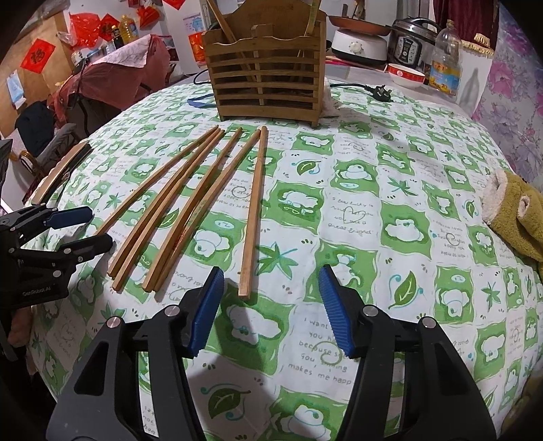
Q: the depth at the spot at pixel (237, 161) in millimetres? Digits only.
A: 199
Q: the depth at the spot at pixel (146, 195) in millimetres? Digits only.
A: 183
Q: the depth at the spot at pixel (165, 66) in millimetres? Digits only.
A: 1443
Q: the depth at the spot at pixel (435, 161) in millimetres? Digits only.
A: 188
Q: the depth at the spot at pixel (213, 356) in millimetres? Digits only.
A: 95
Q: the depth at the spot at pixel (442, 272) in millimetres? Digits only.
A: 110
Q: I want to know how far the spot at pixel (382, 97) is from the camera. I need it in millimetres. Digits only.
A: 309
Q: In three-dimensional space, how far apart are the spot at pixel (165, 66) and the spot at pixel (237, 161) in millimetres? Digits only.
A: 2134
